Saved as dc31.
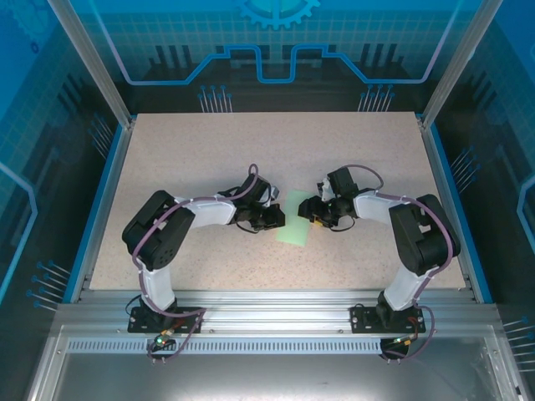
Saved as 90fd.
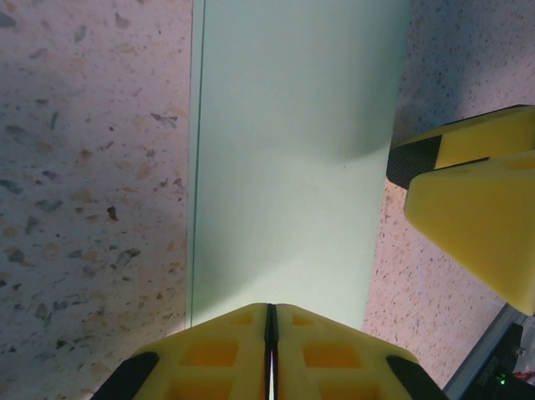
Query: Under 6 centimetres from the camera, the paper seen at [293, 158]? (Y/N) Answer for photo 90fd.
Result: N
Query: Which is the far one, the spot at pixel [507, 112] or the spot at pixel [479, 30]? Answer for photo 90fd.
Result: The spot at pixel [479, 30]
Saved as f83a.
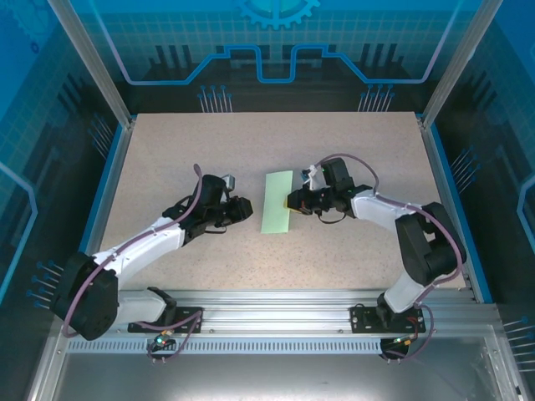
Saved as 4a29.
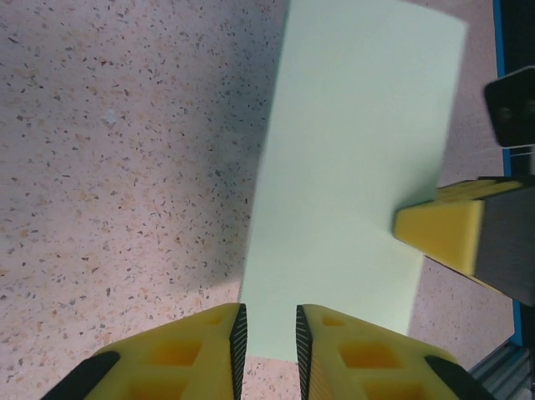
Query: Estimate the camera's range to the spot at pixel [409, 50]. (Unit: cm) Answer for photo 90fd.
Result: 14.2 centimetres
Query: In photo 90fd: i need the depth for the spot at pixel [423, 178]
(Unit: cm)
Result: 9.4 centimetres
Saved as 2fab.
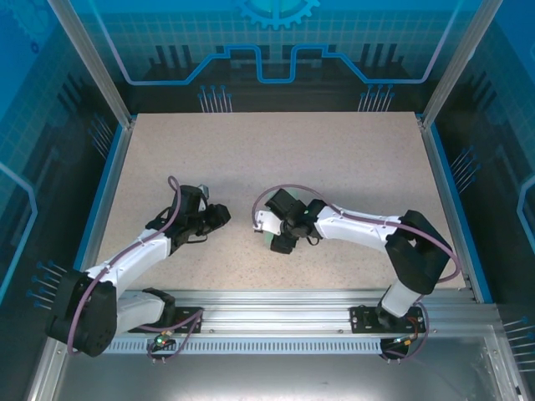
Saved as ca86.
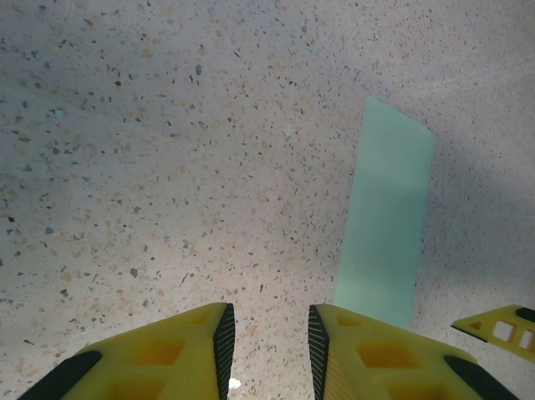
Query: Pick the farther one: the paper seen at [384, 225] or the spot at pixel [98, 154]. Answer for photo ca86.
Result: The paper seen at [384, 225]
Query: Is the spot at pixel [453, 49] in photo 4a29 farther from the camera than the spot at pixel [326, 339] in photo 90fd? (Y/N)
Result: Y
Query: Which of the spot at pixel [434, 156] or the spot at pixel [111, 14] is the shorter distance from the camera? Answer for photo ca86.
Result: The spot at pixel [111, 14]
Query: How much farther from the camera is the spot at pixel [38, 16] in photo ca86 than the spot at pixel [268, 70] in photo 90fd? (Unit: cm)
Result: 3.1 centimetres
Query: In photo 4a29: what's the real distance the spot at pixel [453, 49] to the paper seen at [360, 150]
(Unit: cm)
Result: 7.3 centimetres
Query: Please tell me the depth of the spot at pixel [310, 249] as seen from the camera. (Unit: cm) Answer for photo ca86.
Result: 21.3 centimetres
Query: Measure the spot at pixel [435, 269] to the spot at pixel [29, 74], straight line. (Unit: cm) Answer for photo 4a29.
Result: 43.1 centimetres
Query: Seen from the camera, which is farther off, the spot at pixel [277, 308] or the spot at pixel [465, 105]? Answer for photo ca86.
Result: The spot at pixel [465, 105]
